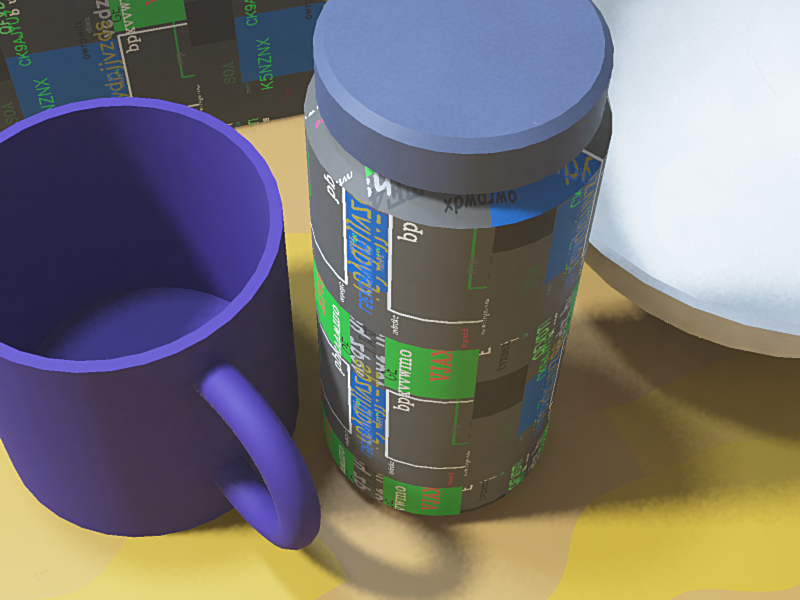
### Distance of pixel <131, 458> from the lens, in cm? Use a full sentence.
Pixel <131, 458> appears at a camera distance of 30.4 cm.

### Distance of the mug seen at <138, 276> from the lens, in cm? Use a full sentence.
The mug seen at <138, 276> appears at a camera distance of 37.6 cm.

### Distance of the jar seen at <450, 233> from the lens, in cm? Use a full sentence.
The jar seen at <450, 233> appears at a camera distance of 24.1 cm.

